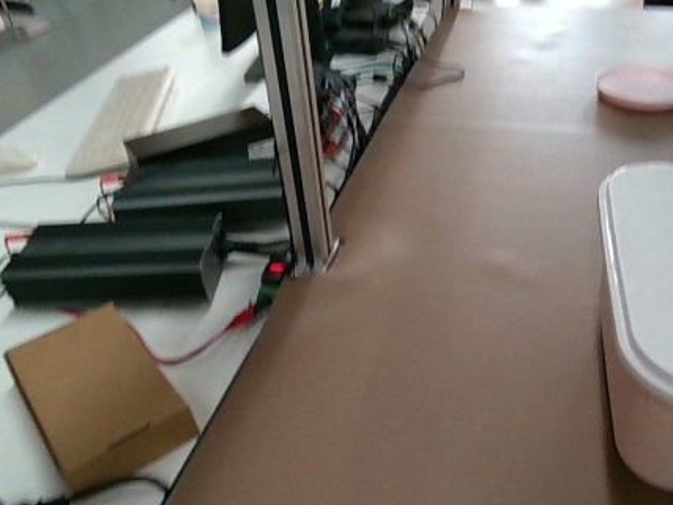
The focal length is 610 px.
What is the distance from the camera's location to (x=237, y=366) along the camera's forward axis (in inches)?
25.65

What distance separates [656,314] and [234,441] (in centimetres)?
38.8

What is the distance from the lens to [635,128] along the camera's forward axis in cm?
104.3

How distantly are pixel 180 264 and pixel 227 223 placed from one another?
0.508ft

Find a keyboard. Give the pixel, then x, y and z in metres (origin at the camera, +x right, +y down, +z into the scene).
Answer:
(120, 117), at (-0.410, -0.254, 1.227)

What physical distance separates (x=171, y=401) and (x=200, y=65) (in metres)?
1.08

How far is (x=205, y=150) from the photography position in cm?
100.6

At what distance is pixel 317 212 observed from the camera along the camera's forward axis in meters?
0.74

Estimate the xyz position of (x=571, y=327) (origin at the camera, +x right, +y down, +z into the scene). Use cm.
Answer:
(25.9, 8.2, 65.2)

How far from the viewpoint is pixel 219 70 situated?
1.44 metres

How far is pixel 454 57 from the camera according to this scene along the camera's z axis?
1.41 metres

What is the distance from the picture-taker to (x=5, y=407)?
0.64 meters

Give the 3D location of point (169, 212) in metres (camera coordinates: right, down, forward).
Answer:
(-0.227, -0.053, 0.863)

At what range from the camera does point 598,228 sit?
2.636ft

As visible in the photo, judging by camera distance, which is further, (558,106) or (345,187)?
(558,106)

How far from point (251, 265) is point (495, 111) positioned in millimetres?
604

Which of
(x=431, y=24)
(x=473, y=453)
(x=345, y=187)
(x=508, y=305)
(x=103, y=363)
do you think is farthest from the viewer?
(x=431, y=24)

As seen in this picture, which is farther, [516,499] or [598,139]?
[598,139]
